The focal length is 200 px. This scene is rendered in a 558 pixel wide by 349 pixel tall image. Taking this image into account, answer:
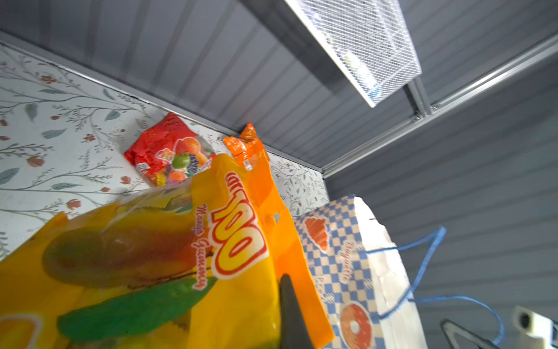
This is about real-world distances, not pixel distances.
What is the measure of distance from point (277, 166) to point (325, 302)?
1.547 feet

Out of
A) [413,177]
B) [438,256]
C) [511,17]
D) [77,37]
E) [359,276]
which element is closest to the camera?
[359,276]

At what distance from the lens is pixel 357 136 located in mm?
802

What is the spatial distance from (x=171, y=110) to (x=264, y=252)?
50.7 centimetres

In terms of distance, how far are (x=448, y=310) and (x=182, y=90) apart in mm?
958

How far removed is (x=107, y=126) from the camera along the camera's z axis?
0.366 meters

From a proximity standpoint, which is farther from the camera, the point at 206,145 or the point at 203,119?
the point at 203,119

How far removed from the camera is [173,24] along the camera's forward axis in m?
0.366

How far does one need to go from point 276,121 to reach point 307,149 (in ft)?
0.751

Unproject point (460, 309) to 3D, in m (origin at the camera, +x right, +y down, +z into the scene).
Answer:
(0.534, 0.370, 0.574)

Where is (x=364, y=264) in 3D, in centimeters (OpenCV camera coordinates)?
(11.5, 11.4, 26.5)

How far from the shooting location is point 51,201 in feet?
0.908

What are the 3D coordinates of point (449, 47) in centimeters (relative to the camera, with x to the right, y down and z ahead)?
(44.3, -31.1, 50.9)

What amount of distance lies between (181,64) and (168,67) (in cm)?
3.0

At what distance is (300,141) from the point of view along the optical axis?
75.8 cm

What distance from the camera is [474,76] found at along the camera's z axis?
619 millimetres

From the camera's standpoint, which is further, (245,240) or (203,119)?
(203,119)

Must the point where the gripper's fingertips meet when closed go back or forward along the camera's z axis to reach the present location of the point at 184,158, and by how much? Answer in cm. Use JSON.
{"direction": "forward", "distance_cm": 29.1}

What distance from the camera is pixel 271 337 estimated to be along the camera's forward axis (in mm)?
61

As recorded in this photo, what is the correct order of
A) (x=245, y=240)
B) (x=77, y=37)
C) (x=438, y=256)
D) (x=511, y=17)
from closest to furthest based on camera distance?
(x=245, y=240), (x=77, y=37), (x=511, y=17), (x=438, y=256)

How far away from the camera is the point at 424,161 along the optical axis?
0.709 meters

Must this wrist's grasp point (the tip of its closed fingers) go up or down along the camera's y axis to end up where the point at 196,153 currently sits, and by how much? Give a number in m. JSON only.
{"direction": "up", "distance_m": 0.092}

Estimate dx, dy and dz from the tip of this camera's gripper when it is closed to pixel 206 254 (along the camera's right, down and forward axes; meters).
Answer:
(-0.032, -0.017, -0.006)

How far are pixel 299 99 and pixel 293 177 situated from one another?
0.273m

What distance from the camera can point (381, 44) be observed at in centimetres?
34.1

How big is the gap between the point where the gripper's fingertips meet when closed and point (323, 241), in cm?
23.5
